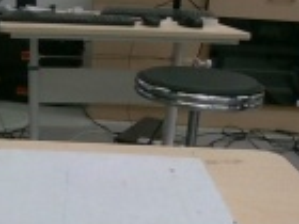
Let me know the depth of the surface at 18,118. Reply in plain English.
=> From where the picture was taken, the surface at 18,118 is about 104.7 inches away.
Camera-to-surface at 233,26 range? Reply in plain English.
=> Along the camera's viewing axis, the surface at 233,26 is 104.6 inches out.
Estimate how far from the lens the surface at 187,221 is. Reply in plain English.
=> The photo places the surface at 187,221 at a depth of 13.3 inches.
